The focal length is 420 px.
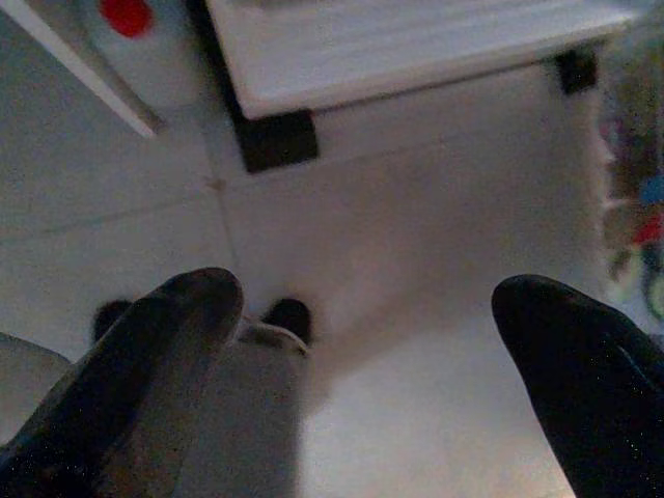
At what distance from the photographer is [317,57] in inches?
21.57

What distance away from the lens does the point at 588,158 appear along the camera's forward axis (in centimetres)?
64.4

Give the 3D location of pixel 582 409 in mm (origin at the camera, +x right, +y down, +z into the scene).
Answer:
(42, 28, 71)

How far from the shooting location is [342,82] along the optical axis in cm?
59.3

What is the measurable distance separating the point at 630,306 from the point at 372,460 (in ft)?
1.487

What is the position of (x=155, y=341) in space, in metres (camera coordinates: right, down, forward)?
(-0.028, 0.016, 0.067)

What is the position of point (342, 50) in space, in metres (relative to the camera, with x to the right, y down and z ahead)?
(0.013, -0.255, 0.555)

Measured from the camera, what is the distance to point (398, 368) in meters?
0.612

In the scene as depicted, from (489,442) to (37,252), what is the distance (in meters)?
0.694

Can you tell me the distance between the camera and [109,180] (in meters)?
0.588

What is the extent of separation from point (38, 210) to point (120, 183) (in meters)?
0.118

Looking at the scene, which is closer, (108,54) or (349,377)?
(108,54)

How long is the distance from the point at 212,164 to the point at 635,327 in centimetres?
58.0

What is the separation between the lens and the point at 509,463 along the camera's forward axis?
61.5cm

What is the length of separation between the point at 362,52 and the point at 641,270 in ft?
1.749

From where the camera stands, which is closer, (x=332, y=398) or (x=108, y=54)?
(x=108, y=54)

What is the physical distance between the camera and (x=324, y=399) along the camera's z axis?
1.985 ft

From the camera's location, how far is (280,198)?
603 millimetres

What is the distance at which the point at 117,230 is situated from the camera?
588mm

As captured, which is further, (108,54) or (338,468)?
(338,468)

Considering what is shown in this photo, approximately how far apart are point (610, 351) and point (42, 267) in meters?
0.683
